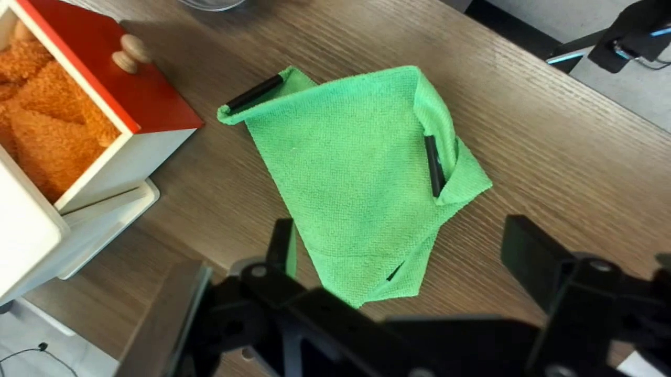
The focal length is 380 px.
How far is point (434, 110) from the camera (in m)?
0.284
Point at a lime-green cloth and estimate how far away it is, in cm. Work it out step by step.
Position in the image: (356, 167)
Edge pixels: (314, 84), (427, 263)
Size in the image = sqrt((427 - 314)**2 + (263 - 84)**2) = 212 px
Actual size ~ 17.3 cm
Depth = focal length * actual size / size in the image = 380 * 17.3 / 212 = 31.0 cm
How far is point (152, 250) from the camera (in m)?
0.382
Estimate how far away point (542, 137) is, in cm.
28.6
